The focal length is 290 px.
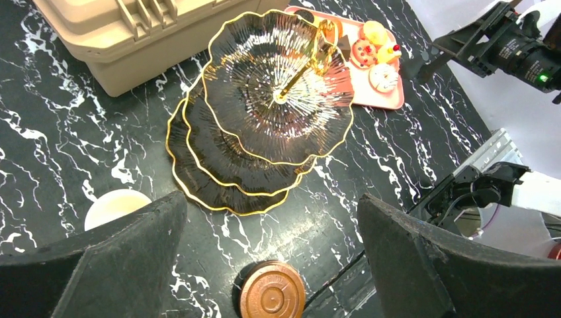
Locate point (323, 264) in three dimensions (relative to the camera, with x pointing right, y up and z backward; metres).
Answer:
(0.092, -0.194, -0.539)

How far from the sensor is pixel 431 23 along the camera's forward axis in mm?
801

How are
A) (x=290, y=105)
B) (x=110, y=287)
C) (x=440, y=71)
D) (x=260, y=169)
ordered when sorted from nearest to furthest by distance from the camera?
(x=110, y=287) → (x=290, y=105) → (x=260, y=169) → (x=440, y=71)

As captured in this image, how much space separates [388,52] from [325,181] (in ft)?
1.132

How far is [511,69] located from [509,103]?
0.356 meters

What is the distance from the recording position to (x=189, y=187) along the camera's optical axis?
0.459m

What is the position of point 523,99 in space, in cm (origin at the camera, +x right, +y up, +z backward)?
(63.3, 15.8, -72.0)

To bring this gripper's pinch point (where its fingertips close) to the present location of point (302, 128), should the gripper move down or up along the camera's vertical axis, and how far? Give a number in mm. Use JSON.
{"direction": "up", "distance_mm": 53}

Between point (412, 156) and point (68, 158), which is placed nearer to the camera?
point (68, 158)

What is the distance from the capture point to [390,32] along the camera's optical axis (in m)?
0.744

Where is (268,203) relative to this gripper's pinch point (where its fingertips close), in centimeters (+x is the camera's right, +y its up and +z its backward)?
(-1.0, -5.3, -33.9)

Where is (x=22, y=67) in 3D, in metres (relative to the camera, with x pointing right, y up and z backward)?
(-0.400, 0.149, -0.448)

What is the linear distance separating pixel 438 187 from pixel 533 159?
13.77 inches

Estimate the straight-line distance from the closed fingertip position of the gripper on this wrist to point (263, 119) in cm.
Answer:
14.9

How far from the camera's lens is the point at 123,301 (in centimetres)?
8.8

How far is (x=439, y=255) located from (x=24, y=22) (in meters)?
0.649

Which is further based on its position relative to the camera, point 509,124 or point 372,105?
point 509,124

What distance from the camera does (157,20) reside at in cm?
34.3

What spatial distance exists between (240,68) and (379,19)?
2.014 ft

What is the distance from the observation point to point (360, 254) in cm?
57.0

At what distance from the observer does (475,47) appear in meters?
0.501

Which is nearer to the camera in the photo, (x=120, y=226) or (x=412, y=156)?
(x=120, y=226)

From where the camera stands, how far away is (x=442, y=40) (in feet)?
1.799

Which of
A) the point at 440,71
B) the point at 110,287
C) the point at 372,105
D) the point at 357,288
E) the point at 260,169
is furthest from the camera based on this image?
the point at 440,71

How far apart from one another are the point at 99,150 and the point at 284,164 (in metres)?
0.341

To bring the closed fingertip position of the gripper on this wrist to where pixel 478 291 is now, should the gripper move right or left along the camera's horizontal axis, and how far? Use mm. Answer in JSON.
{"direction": "right", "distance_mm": 46}

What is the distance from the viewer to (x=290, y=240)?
0.529 m
